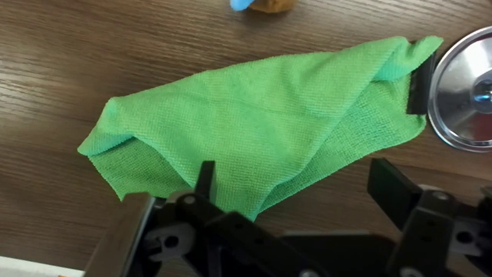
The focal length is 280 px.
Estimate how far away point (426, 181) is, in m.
0.25
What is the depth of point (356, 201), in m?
0.26
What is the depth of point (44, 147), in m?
0.26
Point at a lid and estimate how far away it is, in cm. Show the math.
Location: (455, 96)
Endpoints: (459, 40), (459, 149)
Size in pixels = 149 − 40 = 109 px
Real size ≈ 8.9 cm
Distance = focal length × real size / size in pixels = 280 × 8.9 / 109 = 22.9 cm
